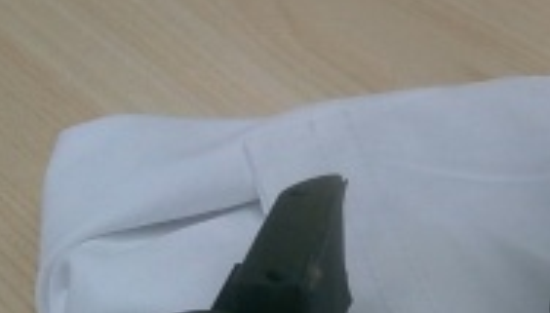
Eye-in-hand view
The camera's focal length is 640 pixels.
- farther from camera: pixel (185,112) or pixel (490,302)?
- Pixel (185,112), I'd say.
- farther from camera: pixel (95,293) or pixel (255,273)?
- Pixel (95,293), I'd say.
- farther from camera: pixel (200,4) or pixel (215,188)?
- Pixel (200,4), I'd say.
